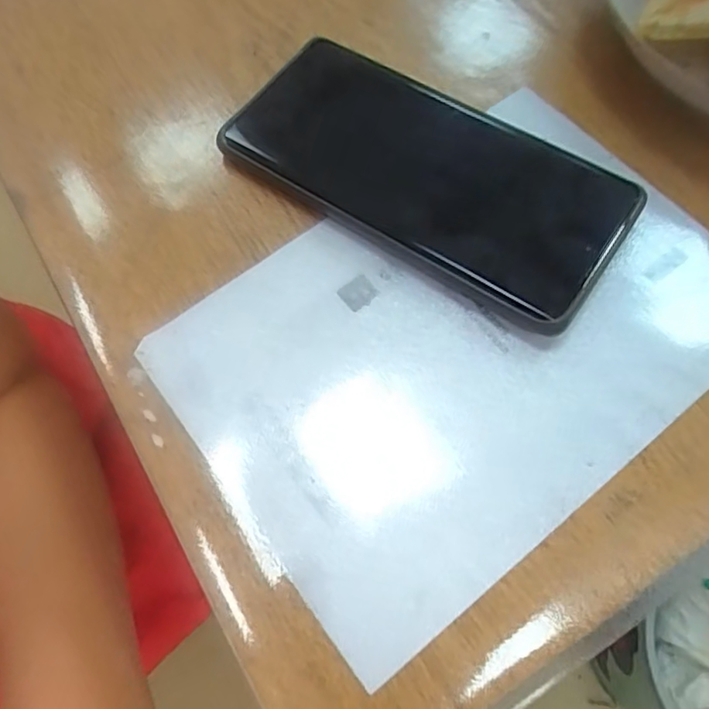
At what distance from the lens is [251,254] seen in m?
0.240

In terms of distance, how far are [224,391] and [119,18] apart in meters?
0.203

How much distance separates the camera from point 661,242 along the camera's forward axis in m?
0.226

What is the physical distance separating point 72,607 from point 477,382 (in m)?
0.177

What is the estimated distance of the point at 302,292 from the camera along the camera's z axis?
0.763 feet

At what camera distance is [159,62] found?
281 millimetres

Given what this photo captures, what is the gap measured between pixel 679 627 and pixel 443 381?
604 millimetres

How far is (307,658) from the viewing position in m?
0.184

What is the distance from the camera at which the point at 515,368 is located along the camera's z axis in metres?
0.220

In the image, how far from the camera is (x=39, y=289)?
240mm

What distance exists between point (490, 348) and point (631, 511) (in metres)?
0.073

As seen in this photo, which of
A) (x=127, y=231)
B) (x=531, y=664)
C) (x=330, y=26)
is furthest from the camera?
(x=330, y=26)

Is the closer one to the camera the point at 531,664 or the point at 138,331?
the point at 531,664

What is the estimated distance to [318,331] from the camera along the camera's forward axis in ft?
0.745

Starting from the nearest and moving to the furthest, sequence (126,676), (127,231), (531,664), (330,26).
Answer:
(531,664)
(126,676)
(127,231)
(330,26)

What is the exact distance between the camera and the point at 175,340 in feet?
0.737

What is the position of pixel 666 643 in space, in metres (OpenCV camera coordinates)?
(0.344, 0.318, 0.647)

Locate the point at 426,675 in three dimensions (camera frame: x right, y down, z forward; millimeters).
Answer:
(22, 98, 179)

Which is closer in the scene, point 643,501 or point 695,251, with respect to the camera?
point 643,501

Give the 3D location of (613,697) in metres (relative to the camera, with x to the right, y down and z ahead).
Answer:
(0.348, 0.461, 0.790)

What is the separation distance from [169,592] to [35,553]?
0.662 ft

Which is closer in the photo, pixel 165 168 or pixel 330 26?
pixel 165 168

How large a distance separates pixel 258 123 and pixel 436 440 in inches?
6.16
